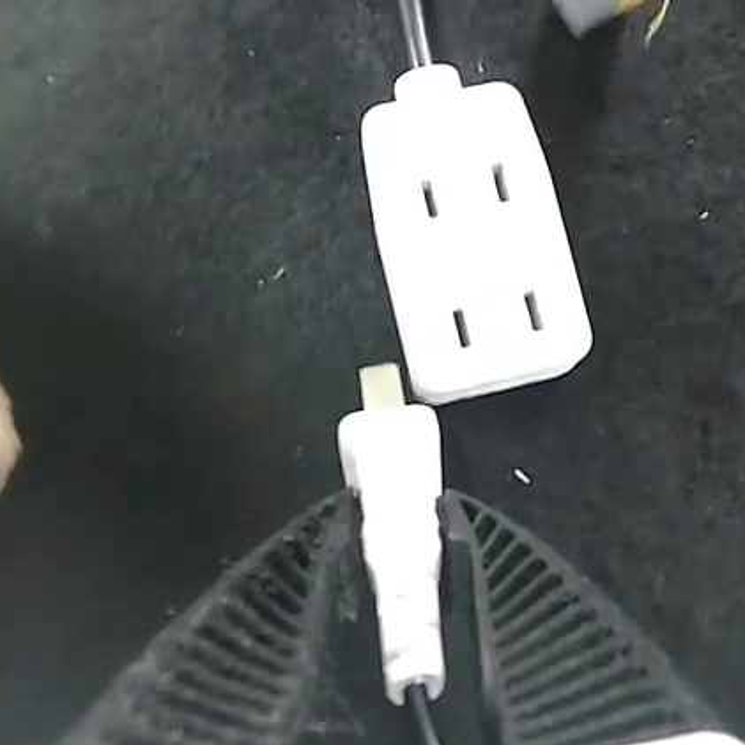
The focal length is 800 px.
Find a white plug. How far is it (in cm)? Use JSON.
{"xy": [388, 452], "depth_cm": 13.0}
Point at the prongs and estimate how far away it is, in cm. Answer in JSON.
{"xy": [376, 379], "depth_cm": 13.6}
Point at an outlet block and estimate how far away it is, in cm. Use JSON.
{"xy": [471, 248], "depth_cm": 13.0}
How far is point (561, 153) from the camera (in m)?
0.153
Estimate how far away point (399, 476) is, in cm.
12.9
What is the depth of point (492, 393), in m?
0.149
